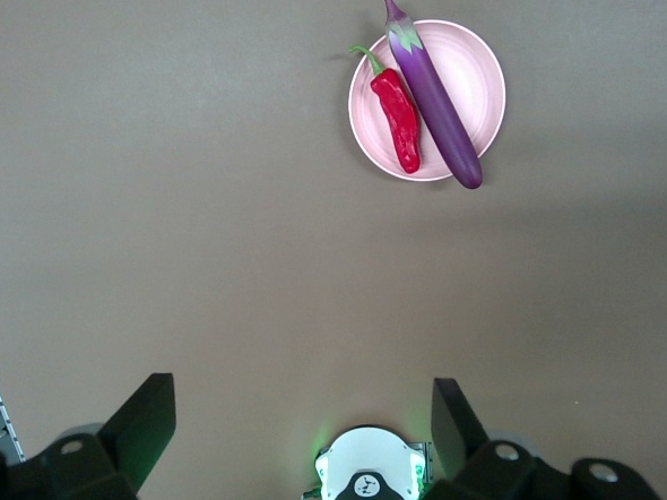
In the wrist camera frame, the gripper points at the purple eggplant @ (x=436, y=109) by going up.
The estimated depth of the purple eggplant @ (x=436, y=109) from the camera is 53.1 centimeters.
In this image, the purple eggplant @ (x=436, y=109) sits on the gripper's right.
